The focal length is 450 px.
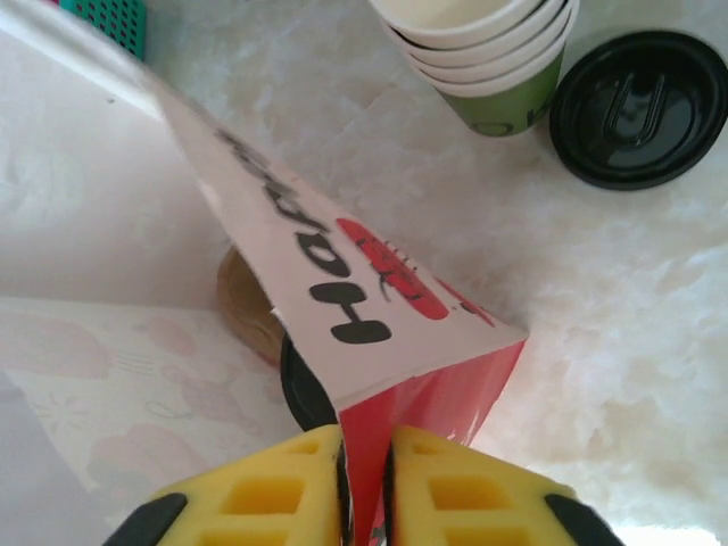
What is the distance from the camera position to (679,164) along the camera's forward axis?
0.248 m

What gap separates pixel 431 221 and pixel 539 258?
0.266 ft

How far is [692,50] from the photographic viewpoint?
24.1 cm

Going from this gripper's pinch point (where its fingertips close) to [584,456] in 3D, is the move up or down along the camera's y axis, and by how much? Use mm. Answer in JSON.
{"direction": "down", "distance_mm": 77}

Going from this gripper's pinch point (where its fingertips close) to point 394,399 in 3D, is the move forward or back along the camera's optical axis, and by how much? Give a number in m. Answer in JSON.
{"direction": "back", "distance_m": 0.020}

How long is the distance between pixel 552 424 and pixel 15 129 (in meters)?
0.325

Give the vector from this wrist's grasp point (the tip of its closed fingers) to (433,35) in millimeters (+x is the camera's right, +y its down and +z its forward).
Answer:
(28, -133, 87)

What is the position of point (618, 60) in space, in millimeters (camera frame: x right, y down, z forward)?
(151, -129, 264)

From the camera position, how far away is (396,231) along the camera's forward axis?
1.127ft

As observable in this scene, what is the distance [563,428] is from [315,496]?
268 millimetres

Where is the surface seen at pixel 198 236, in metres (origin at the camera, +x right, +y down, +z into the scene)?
(-0.108, -0.027, 0.291)

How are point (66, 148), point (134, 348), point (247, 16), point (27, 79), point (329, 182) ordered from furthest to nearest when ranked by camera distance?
point (247, 16)
point (329, 182)
point (134, 348)
point (66, 148)
point (27, 79)

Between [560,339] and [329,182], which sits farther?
[329,182]

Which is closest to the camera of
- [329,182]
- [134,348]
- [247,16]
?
[134,348]

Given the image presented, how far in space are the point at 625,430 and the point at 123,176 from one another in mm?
323

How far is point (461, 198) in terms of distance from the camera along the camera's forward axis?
0.326 m

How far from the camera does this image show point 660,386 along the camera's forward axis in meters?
0.266

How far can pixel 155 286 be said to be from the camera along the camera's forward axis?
28.2 centimetres

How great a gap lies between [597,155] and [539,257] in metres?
0.072

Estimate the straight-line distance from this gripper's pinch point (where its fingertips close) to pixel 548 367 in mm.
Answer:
234

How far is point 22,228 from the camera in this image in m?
0.205

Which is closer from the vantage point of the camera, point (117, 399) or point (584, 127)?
point (117, 399)

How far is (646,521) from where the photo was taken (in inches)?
10.36

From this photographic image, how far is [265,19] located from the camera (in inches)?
16.33

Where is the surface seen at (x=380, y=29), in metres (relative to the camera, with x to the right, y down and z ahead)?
(0.013, -0.204, 0.365)

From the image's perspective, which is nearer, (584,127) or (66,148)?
(66,148)

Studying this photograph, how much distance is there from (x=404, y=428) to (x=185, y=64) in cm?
48.0
